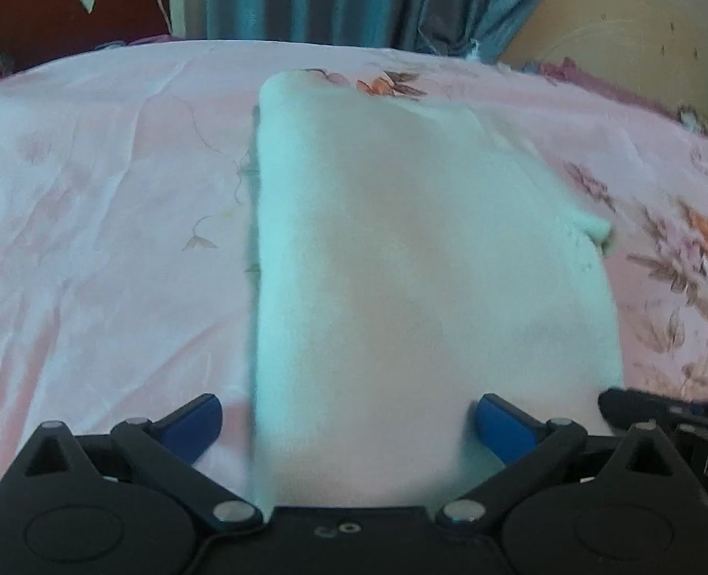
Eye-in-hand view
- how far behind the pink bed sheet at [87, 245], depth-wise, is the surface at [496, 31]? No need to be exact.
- 105 centimeters.
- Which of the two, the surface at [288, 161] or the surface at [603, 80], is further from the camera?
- The surface at [603, 80].
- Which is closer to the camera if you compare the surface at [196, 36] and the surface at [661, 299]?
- The surface at [661, 299].
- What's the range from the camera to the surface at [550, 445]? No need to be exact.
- 8 centimeters.
